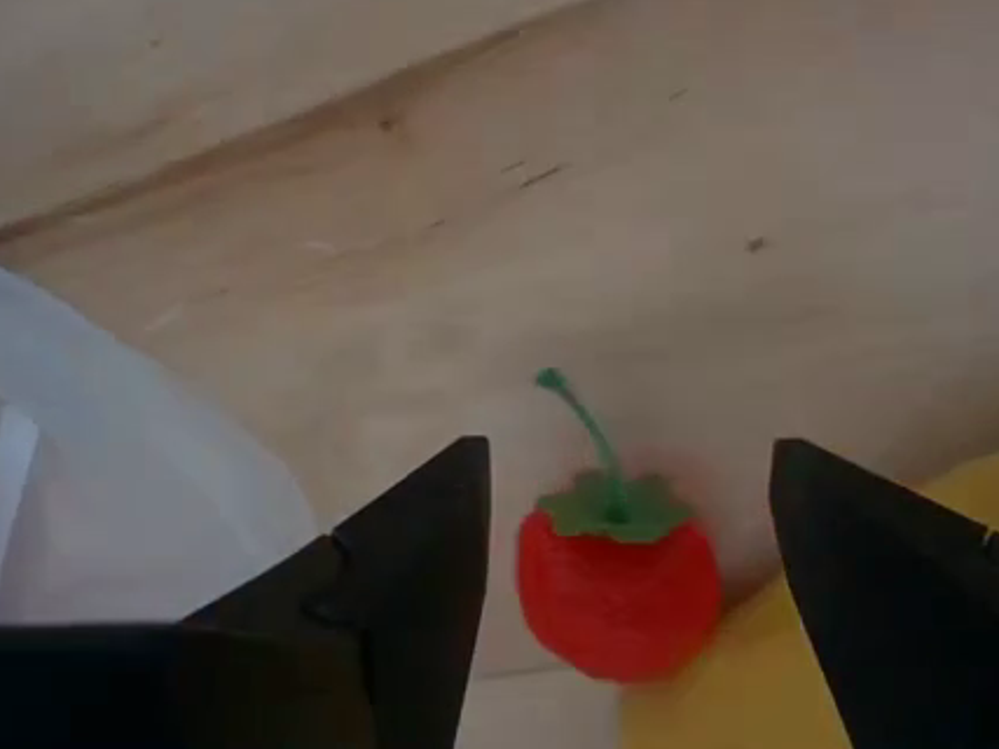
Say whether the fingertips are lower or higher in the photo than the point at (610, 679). higher
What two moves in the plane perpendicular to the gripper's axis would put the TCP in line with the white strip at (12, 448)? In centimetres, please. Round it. left 16 / down 4
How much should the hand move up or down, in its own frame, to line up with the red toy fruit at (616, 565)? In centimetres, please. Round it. down 3
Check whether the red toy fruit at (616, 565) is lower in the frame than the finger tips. yes
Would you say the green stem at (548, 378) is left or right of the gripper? left
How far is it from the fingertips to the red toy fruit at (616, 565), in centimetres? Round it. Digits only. 4
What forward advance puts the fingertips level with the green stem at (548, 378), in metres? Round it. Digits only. 0.06
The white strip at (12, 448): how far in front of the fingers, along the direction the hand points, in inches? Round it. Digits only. 3
